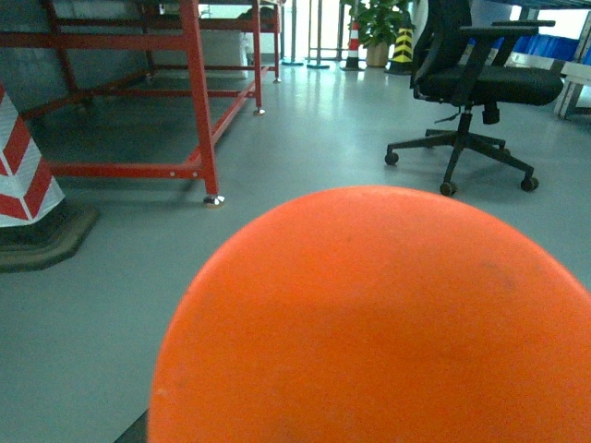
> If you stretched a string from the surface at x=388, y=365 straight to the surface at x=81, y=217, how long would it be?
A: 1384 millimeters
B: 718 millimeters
A
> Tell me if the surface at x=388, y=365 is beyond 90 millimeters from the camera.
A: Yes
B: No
B
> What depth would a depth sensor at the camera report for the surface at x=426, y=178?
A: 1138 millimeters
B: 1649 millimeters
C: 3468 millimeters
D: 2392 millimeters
B
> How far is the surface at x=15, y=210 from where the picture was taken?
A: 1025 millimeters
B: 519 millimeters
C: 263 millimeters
A
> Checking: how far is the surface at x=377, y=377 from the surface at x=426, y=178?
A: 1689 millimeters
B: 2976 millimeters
A
